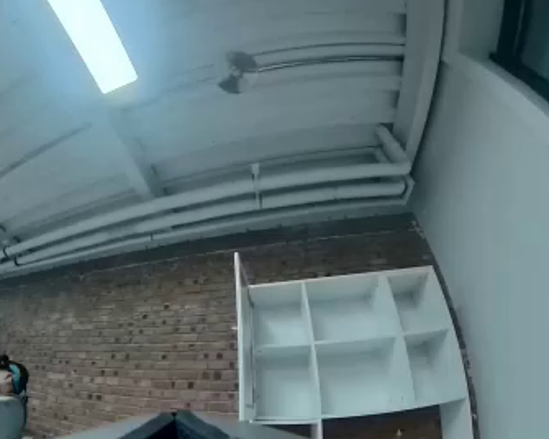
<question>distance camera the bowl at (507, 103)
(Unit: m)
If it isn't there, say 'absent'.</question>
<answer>absent</answer>
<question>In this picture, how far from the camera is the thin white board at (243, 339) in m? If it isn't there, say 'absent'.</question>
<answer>Close to 0.79 metres.</answer>
